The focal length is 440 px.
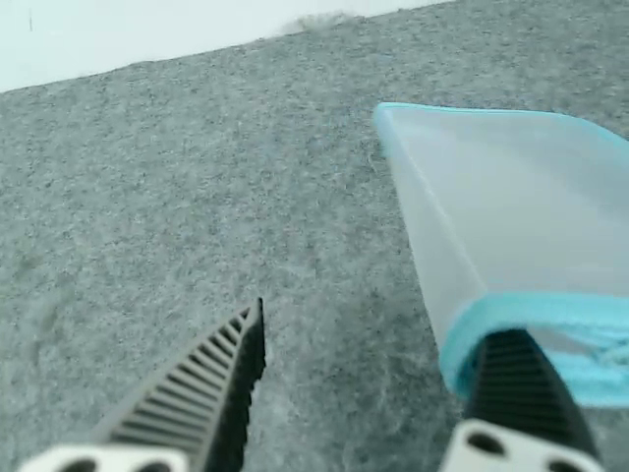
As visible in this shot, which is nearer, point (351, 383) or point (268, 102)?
point (351, 383)

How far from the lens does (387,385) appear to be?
0.208m

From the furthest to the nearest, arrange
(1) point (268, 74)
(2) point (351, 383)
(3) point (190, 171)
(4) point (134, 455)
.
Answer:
(1) point (268, 74)
(3) point (190, 171)
(2) point (351, 383)
(4) point (134, 455)

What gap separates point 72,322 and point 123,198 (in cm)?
8.9

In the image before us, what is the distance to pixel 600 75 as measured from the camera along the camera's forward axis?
0.314m

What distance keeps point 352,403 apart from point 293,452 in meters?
0.034

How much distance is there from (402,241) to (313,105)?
13.6cm

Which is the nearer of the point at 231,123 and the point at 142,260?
the point at 142,260

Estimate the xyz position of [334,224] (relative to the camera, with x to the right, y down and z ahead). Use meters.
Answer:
(0.013, -0.007, 0.264)

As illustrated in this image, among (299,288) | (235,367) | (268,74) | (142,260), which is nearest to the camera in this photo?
(235,367)

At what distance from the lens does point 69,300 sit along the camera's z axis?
0.841ft

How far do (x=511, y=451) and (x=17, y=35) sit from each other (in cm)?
44.5

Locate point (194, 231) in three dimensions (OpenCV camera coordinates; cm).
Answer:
(-7.4, -0.3, 27.4)

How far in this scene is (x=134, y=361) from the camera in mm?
230

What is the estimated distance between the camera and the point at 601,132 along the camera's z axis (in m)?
0.279

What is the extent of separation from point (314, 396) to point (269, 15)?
0.312 meters

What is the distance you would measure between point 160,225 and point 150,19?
194mm

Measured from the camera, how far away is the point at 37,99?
374 mm

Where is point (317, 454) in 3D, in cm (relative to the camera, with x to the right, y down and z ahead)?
(0.2, 9.6, 19.5)

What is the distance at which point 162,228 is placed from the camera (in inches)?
10.98

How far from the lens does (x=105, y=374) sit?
0.227m

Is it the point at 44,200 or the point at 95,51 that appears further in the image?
the point at 95,51

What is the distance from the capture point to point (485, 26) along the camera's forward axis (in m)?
0.363
